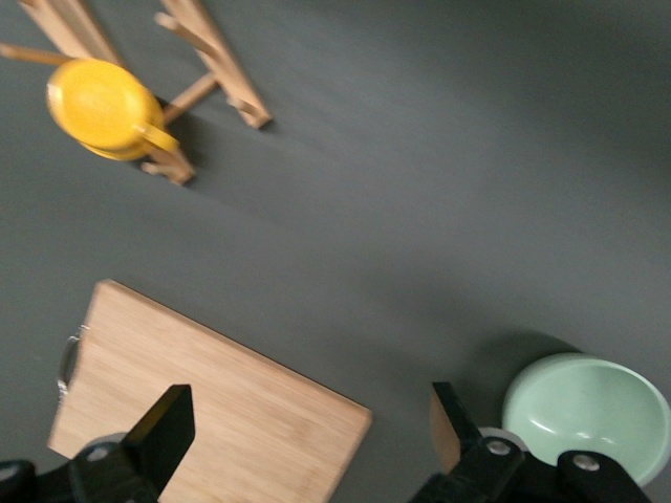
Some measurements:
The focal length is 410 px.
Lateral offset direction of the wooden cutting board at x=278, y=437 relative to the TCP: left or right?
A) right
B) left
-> B
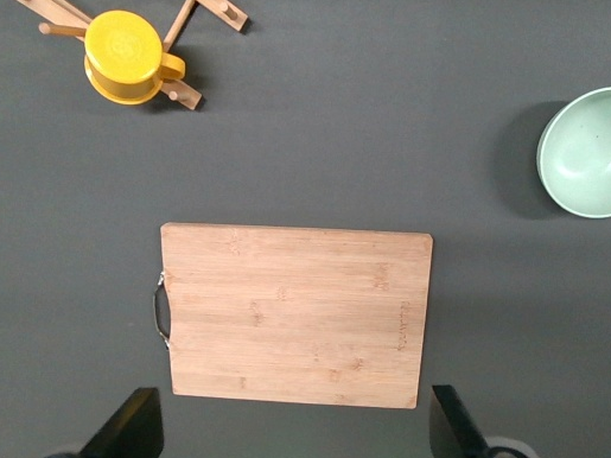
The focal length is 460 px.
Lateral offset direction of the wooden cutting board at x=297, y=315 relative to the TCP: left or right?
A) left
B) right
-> A
